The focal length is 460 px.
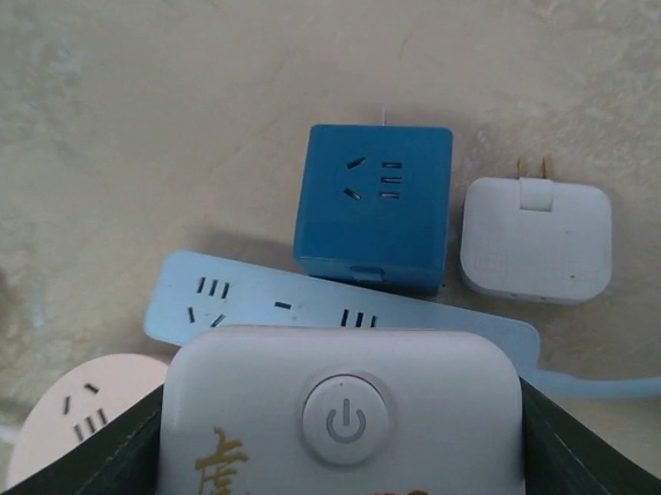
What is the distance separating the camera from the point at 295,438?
66 millimetres

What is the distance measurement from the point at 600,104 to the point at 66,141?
311 millimetres

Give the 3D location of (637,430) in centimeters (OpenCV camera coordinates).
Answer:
(13.0, 7.8, 18.8)

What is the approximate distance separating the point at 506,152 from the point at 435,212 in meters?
0.088

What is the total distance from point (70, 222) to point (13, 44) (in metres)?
0.152

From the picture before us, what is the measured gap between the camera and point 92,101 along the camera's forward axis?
0.290 meters

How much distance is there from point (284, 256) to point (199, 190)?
0.065 meters

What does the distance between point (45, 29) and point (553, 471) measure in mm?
388

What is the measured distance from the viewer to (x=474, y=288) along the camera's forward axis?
0.209 meters

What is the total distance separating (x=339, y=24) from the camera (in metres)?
0.272

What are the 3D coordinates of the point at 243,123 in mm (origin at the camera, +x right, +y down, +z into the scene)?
(-51, -73, 265)

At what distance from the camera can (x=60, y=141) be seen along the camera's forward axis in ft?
0.939

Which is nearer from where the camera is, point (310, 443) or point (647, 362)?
point (310, 443)

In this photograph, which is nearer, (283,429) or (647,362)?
(283,429)

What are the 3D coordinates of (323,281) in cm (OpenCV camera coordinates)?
(-0.3, 1.5, 20.3)

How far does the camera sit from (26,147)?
0.290 metres

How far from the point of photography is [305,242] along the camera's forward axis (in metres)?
0.177

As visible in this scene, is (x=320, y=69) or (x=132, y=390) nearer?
(x=132, y=390)

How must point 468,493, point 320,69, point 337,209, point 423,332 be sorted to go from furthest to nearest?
point 320,69 → point 337,209 → point 423,332 → point 468,493

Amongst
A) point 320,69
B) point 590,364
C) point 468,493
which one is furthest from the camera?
point 320,69

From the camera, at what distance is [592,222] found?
199 millimetres

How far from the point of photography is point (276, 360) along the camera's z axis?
0.070 metres

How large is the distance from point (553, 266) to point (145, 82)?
0.851 ft
